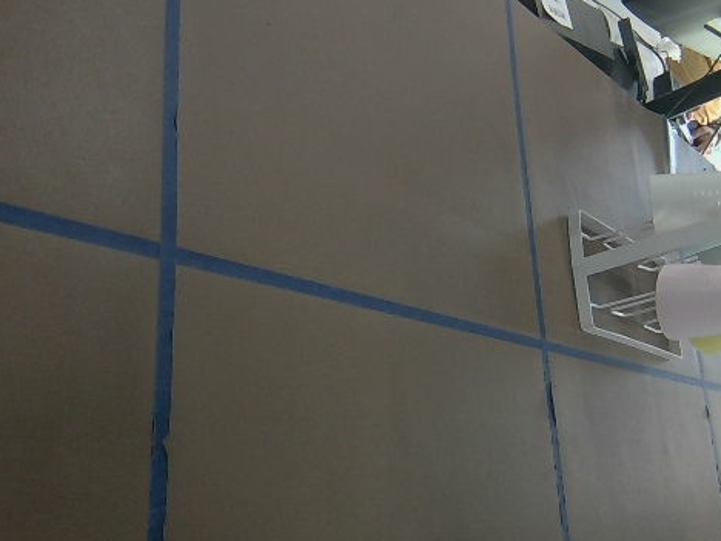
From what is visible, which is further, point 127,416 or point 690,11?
point 690,11

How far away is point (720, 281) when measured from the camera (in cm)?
65.6

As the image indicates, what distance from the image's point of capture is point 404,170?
58.1 cm

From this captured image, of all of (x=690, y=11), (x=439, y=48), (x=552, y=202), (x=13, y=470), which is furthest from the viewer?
(x=690, y=11)

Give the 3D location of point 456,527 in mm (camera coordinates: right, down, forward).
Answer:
(70, 188, 512)

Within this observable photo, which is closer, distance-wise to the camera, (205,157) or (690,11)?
(205,157)

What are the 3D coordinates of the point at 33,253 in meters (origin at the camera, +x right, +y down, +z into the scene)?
(-0.156, -0.008, 0.349)

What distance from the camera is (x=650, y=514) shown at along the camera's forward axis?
2.412ft

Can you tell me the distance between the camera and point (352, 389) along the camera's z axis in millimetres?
474

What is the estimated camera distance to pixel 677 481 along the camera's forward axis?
802 mm

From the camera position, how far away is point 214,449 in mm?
389

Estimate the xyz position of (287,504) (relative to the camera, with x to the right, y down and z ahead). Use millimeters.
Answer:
(-43, 136, 413)

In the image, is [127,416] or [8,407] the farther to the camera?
[127,416]

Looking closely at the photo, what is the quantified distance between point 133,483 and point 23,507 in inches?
2.05

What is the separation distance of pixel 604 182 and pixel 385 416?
0.513m

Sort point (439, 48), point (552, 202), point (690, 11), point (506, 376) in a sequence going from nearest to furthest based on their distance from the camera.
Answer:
point (506, 376) → point (439, 48) → point (552, 202) → point (690, 11)

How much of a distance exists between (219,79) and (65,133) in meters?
0.117

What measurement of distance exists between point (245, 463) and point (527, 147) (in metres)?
0.480

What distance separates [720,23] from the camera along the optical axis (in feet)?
3.583

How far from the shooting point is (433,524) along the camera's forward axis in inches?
19.52

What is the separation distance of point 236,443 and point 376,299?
0.160 meters

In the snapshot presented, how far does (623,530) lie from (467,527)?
251mm

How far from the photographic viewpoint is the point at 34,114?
14.49 inches
